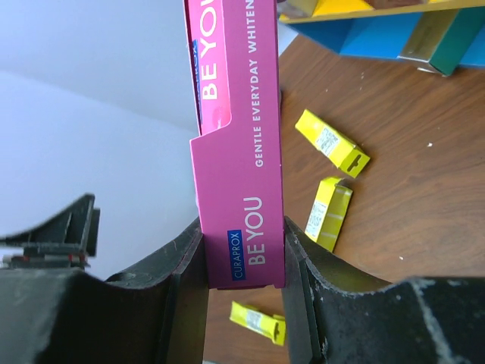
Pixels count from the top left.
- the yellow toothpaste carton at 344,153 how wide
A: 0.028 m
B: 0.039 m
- B
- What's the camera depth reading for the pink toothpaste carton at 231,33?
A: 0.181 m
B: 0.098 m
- B
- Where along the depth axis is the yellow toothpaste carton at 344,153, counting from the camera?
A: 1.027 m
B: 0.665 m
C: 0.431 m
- C
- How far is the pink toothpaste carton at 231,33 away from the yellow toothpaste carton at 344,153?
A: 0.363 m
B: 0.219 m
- A
